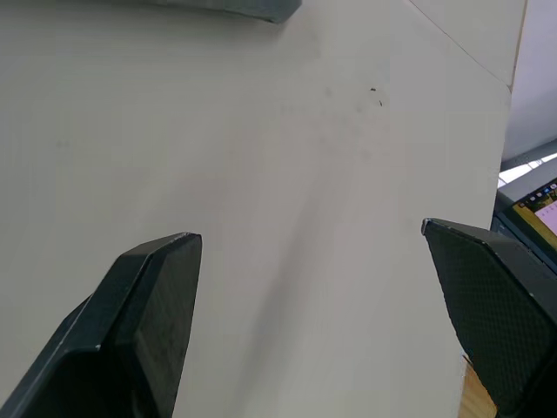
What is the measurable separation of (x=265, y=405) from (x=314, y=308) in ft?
0.153

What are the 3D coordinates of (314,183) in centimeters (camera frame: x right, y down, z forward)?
(1.9, -1.2, 18.6)

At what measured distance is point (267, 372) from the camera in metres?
0.141

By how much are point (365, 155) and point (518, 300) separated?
0.521 ft

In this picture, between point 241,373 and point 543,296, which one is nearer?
point 543,296

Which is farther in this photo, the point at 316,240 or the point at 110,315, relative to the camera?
the point at 316,240

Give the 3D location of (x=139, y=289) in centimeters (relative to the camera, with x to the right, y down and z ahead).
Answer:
(-2.6, 1.5, 6.2)

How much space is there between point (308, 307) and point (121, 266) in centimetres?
10.9

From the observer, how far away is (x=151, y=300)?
6.2cm

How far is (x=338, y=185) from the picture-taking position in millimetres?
194

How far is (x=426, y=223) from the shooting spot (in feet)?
0.330

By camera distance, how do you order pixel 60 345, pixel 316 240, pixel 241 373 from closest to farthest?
1. pixel 60 345
2. pixel 241 373
3. pixel 316 240

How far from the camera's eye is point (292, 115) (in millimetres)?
194

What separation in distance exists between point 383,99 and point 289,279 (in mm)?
147

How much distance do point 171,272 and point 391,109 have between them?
0.682ft

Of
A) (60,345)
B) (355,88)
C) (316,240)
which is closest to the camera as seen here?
(60,345)

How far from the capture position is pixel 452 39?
0.990 feet

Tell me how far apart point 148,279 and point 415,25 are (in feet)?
0.996

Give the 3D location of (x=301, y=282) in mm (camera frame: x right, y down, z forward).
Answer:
(11, 37, 163)

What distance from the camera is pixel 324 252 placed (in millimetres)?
174

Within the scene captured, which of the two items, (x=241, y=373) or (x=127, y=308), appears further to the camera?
(x=241, y=373)

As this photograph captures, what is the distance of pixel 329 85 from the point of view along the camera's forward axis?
0.704 ft

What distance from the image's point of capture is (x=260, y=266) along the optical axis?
0.512 ft
